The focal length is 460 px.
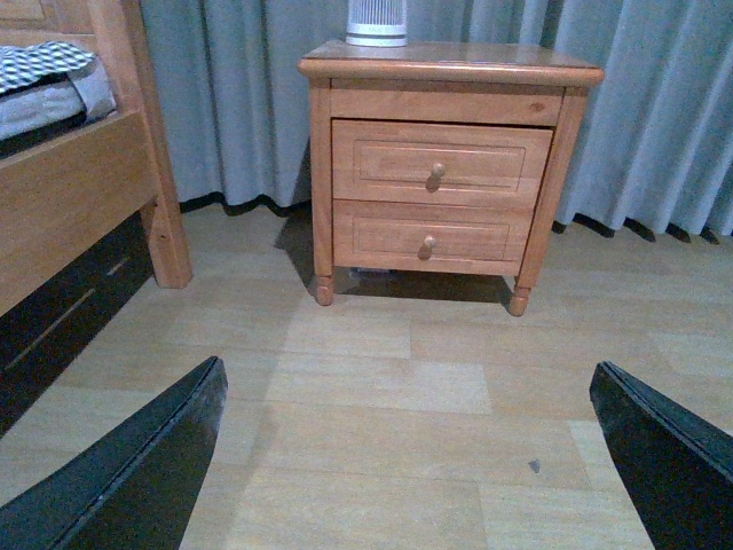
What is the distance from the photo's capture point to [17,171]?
0.56 metres

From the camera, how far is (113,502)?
0.210 ft

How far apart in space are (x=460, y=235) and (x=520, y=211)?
117 millimetres

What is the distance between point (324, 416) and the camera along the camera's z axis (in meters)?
0.73

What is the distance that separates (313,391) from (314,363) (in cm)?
6.8

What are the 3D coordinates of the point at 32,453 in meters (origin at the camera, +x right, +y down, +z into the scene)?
(-0.474, 0.244, 0.643)

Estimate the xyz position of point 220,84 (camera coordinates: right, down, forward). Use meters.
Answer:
(-0.346, -0.469, 1.081)

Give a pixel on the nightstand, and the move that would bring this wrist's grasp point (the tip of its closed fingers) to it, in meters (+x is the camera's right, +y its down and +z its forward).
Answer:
(449, 104), offset (0.127, -0.310, 0.642)

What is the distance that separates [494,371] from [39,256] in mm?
735

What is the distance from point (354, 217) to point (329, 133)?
0.16 meters

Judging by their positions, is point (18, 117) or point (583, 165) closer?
point (18, 117)

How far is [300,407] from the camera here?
2.446 feet

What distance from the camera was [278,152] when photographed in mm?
1144

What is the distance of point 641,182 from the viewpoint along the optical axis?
4.048 feet

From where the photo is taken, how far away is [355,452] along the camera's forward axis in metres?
0.67

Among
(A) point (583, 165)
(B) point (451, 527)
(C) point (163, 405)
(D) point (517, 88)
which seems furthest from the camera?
(A) point (583, 165)

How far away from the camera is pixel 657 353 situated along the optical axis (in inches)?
34.55

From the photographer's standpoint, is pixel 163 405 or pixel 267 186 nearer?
pixel 163 405
